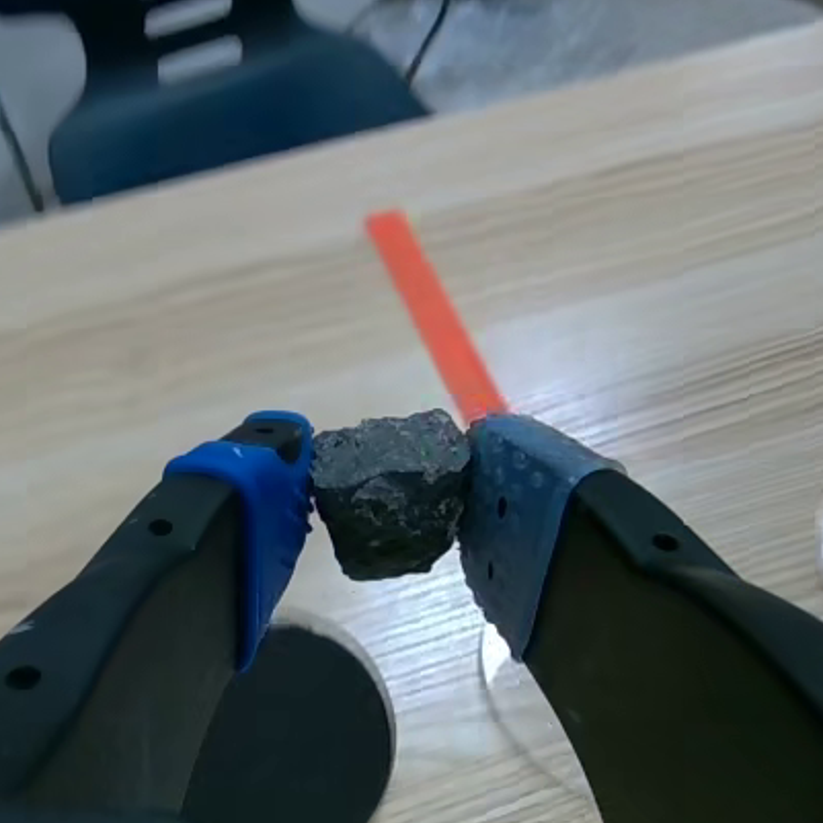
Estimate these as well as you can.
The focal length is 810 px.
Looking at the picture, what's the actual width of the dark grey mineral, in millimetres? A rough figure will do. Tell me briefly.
24 mm wide.

